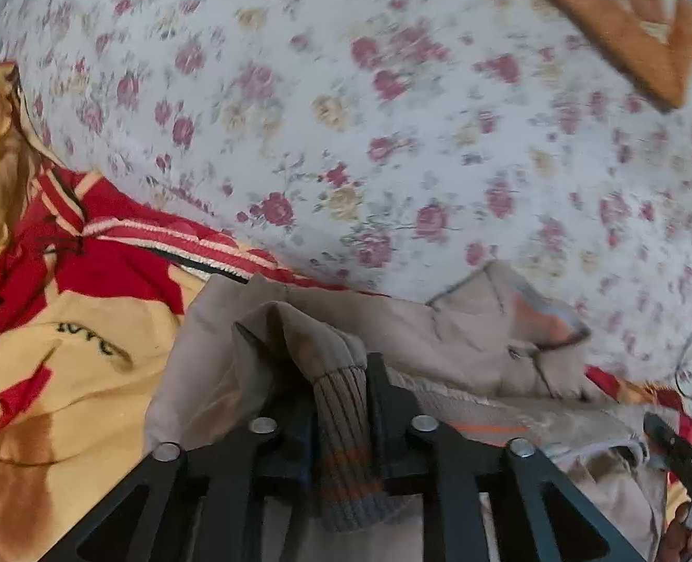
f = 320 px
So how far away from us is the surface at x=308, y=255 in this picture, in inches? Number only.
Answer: 11.8
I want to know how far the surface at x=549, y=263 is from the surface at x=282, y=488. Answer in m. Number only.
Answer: 0.348
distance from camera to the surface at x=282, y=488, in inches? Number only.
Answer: 2.6
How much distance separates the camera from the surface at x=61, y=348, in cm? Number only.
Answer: 16.2
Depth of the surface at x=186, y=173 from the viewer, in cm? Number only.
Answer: 26.6
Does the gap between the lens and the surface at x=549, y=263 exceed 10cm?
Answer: Yes
